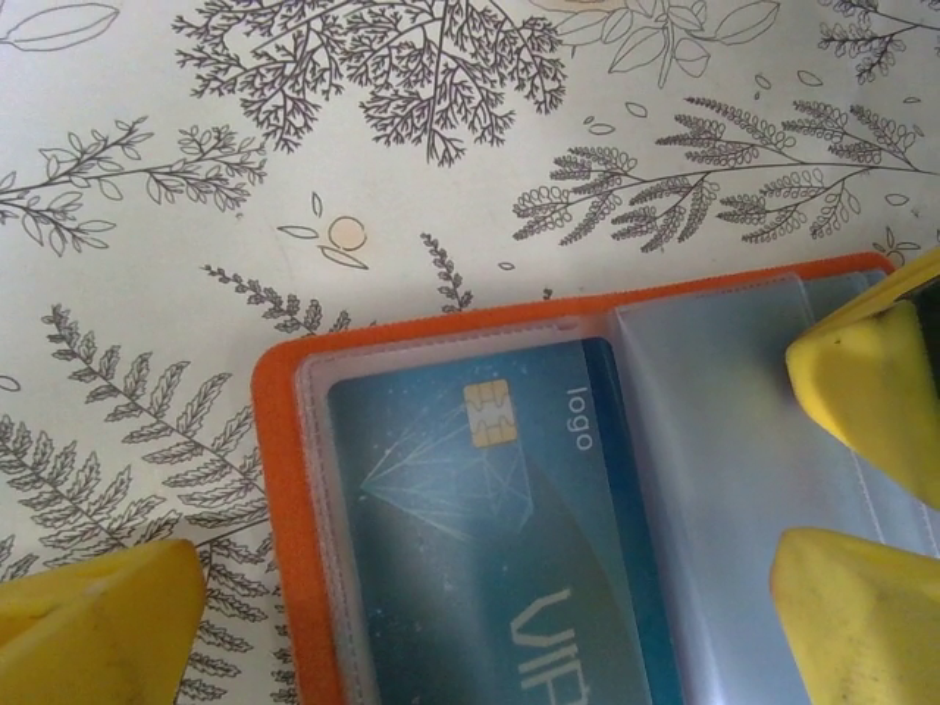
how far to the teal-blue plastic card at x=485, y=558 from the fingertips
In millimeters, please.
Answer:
6 millimeters
